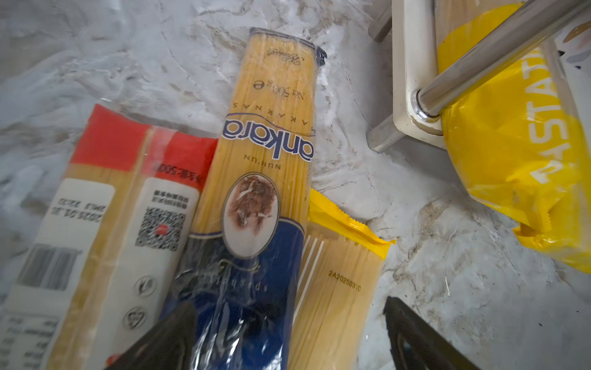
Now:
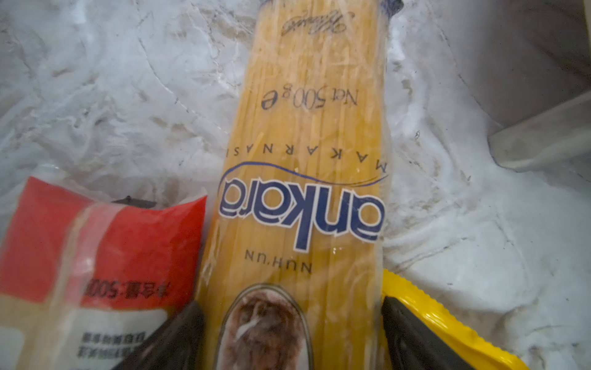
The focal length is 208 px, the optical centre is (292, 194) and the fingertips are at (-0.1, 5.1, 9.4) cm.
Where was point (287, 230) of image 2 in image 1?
[268, 149]
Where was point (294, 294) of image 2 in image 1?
[272, 178]
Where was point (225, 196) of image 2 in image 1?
[227, 128]
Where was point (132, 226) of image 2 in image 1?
[183, 142]
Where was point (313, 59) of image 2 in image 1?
[283, 73]
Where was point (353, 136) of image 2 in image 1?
[301, 113]
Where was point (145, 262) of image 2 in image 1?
[190, 161]
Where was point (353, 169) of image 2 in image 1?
[300, 127]
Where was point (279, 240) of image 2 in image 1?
[264, 153]
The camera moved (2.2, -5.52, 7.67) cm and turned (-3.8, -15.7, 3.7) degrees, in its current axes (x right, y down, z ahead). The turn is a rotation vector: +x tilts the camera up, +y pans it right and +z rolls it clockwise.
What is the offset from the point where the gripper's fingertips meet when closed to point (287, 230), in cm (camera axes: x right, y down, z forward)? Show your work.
Match in image 1: (268, 149)
Lens distortion: small
With the camera's turn undone = (268, 149) rotated by (3.8, 15.7, -3.7) degrees = (322, 134)
Parallax in y = 134 - 230 = -96 px
Pixels from centre = 134 - 194 = -60 px
Depth = (focal length * move down - pixels from centre * move ahead) / parallax = (208 * (-5.52) - (-60) * 7.67) / (-96) = (-1148.16 - (-460.2)) / (-96) = -687.96 / (-96) = 7.2 cm
Right of the camera ~ -0.1 cm
Down from the camera ~ 1.1 cm
Offset = (right, down, depth) - fingertips = (-0.1, 1.1, 7.2) - (-0.1, 5.1, 9.4) = (0.0, -4.0, -2.2) cm
Between the fingers? no
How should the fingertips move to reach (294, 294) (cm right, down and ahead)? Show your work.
Match in image 1: (272, 178)
Lens distortion: small
With the camera's turn undone = (272, 178) rotated by (3.8, 15.7, -3.7) degrees = (328, 163)
Parallax in y = 163 - 294 = -131 px
Pixels from centre = 163 - 194 = -31 px
Depth = (focal length * move down - pixels from centre * move ahead) / parallax = (208 * (-5.52) - (-31) * 7.67) / (-131) = (-1148.16 - (-237.77)) / (-131) = -910.39 / (-131) = 6.9 cm
Right of the camera ~ 0.1 cm
Down from the camera ~ 3.1 cm
Offset = (right, down, depth) - fingertips = (0.1, 3.1, 6.9) - (-0.1, 5.1, 9.4) = (0.2, -2.0, -2.5) cm
Between the fingers? no
